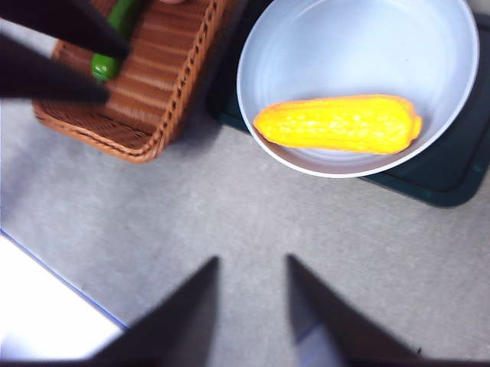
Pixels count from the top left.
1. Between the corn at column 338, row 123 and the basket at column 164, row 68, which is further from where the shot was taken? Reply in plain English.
Of the basket at column 164, row 68 and the corn at column 338, row 123, the one with the larger depth is the basket.
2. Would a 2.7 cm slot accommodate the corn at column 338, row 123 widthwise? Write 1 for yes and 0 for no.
0
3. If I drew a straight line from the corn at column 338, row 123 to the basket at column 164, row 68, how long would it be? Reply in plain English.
The vector from the corn at column 338, row 123 to the basket at column 164, row 68 has a length of 218 mm.
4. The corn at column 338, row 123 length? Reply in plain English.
The span of the corn at column 338, row 123 along its longest direction is 139 mm.
